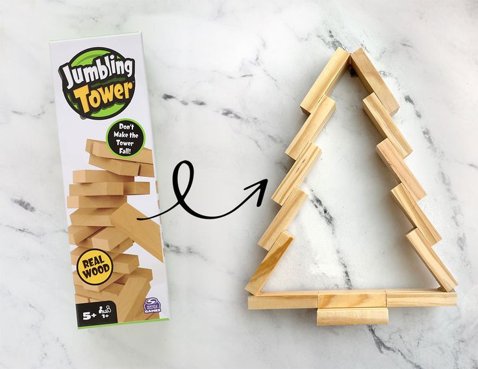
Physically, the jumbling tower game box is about 11.1 in in length.
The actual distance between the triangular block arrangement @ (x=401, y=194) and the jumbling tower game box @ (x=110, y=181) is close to 11.5 in.
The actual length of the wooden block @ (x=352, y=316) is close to 2.8 in.
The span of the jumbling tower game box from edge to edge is 3.5 in.
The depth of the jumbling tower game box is 29.5 in.
